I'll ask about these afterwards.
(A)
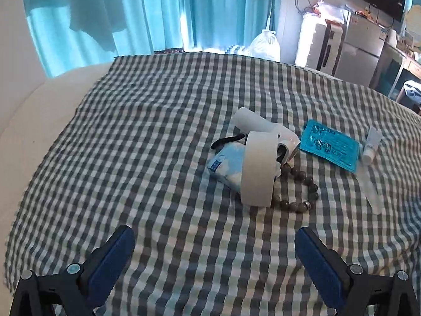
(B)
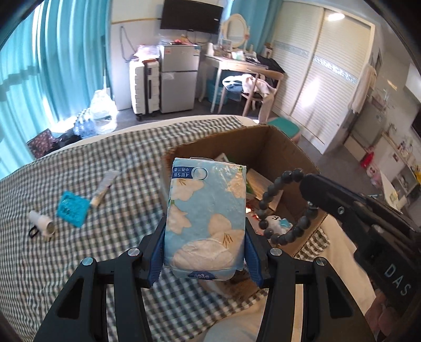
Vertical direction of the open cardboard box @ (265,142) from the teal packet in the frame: up
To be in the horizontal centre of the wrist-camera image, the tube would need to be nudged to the right.
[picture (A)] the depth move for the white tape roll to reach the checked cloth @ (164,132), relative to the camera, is farther
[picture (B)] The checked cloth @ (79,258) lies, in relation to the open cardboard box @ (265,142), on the left side of it in the image.
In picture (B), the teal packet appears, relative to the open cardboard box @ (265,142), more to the left.
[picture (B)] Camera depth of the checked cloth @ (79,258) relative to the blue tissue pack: farther.
